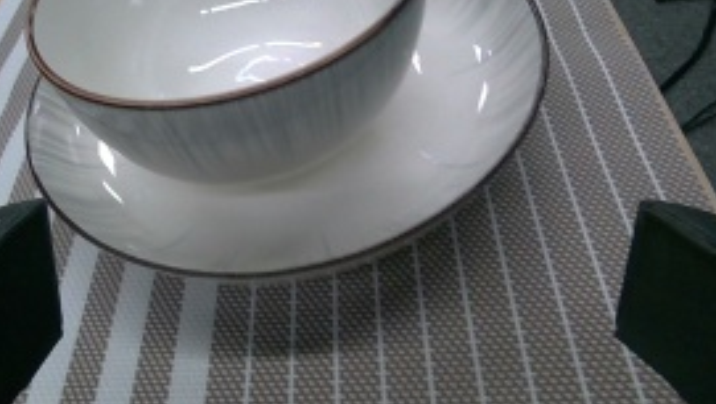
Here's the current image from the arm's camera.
what is distance of the spot at [88, 281] to the camera
Roughly is fine.
Answer: 19 centimeters.
Checking: how far is the spot at [321, 228] from my camera right now? Roughly is fine.
Answer: 18 centimeters.
At what distance from the camera does the spot at [500, 331] appear? Roughly is fine.
Answer: 17 centimeters.
